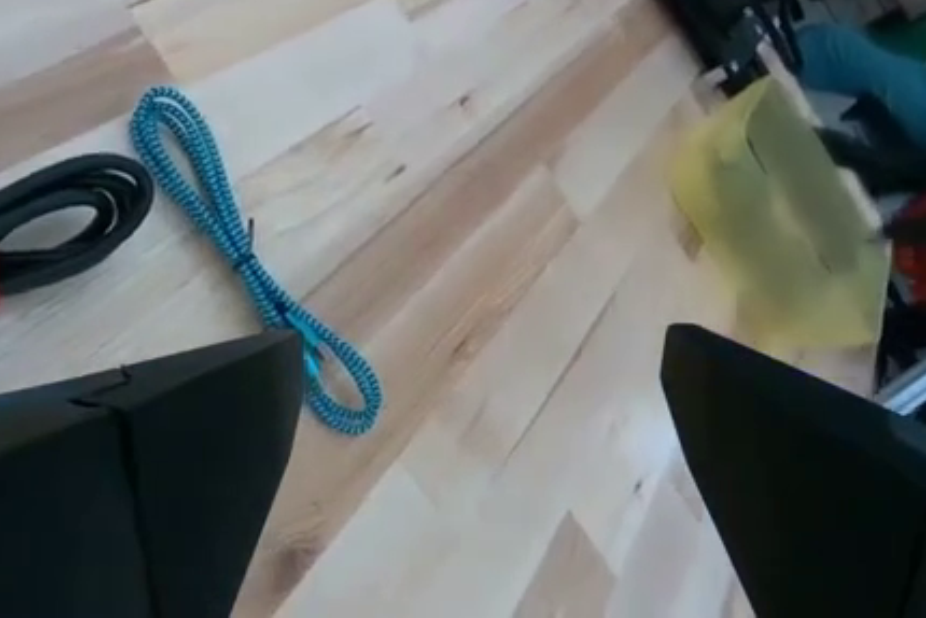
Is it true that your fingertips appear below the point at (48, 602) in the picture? No.
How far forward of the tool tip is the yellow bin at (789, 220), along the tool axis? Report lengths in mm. ~361 mm.
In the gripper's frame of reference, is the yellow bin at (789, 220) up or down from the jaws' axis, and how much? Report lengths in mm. 98 mm down.
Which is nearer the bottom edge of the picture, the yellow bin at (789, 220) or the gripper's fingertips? The gripper's fingertips.
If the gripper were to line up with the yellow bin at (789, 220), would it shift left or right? Right.
